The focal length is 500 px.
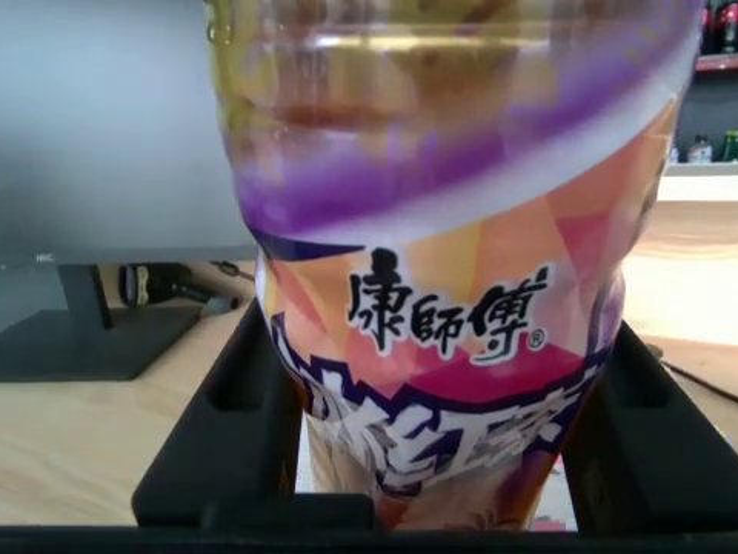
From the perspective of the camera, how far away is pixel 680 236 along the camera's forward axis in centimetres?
47.8

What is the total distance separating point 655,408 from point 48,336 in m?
0.682

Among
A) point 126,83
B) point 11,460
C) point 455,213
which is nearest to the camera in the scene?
point 455,213

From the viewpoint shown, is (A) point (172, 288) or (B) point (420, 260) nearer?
(B) point (420, 260)

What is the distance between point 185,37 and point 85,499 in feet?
1.369

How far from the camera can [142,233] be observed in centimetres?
54.9

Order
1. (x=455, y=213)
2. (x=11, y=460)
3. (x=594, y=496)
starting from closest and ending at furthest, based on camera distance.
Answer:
(x=455, y=213), (x=594, y=496), (x=11, y=460)

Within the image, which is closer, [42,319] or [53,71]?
[53,71]

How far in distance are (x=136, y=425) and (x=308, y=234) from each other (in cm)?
43.3

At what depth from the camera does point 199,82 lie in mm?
527

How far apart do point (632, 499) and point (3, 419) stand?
21.21 inches

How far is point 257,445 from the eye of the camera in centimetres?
7.4

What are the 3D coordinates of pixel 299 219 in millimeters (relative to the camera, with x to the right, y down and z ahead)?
(-9, -7, 65)

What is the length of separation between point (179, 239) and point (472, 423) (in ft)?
1.702

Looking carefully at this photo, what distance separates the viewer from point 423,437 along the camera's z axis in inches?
3.05

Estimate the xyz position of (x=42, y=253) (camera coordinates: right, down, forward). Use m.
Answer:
(-0.356, -0.026, 0.566)

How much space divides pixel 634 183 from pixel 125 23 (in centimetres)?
57.6

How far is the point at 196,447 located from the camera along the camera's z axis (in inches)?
2.94

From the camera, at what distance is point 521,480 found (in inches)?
3.54

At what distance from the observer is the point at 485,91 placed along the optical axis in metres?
0.053

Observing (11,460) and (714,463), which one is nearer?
(714,463)

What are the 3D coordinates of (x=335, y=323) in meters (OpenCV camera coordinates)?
(-0.005, 0.007, 0.071)

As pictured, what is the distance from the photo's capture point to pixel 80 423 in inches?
17.47
